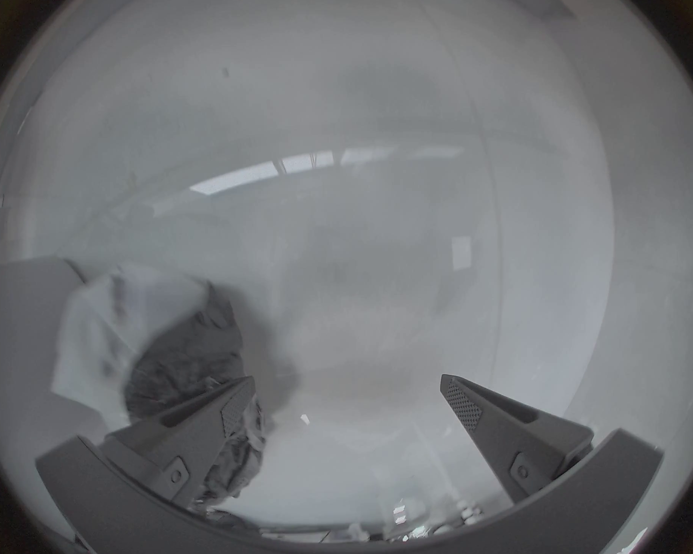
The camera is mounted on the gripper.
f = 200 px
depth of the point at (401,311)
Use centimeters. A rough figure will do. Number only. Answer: 14
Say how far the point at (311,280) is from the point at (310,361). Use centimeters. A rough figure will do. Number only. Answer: 6
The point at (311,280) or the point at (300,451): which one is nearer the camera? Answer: point at (311,280)
